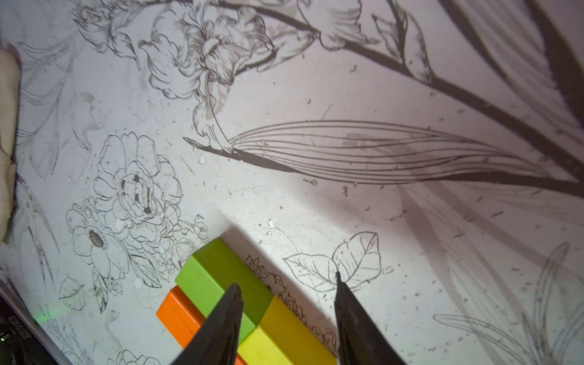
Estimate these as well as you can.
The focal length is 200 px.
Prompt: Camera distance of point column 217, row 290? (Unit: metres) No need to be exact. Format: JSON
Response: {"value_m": 0.13}

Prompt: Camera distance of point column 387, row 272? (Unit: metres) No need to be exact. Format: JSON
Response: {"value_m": 0.13}

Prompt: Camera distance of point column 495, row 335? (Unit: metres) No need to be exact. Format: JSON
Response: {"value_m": 0.11}

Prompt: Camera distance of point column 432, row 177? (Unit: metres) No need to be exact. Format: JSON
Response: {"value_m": 0.12}

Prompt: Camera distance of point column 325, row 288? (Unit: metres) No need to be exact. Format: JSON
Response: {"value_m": 0.14}

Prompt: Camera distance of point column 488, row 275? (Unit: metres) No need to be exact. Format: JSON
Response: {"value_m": 0.11}

